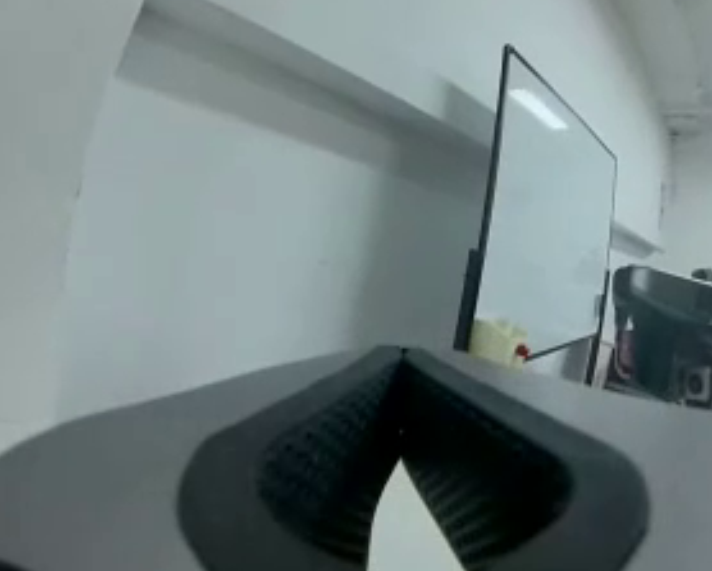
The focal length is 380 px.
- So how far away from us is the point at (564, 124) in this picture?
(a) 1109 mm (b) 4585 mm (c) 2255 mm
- (a)
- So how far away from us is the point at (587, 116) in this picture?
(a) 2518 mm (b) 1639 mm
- (b)
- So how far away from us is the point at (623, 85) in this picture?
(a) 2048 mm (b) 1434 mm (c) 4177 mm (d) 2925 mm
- (a)
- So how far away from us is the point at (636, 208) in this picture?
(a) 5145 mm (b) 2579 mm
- (b)
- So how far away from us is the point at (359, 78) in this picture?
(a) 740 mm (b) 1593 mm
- (a)
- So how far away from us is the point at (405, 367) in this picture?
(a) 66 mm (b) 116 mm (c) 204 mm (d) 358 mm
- (b)
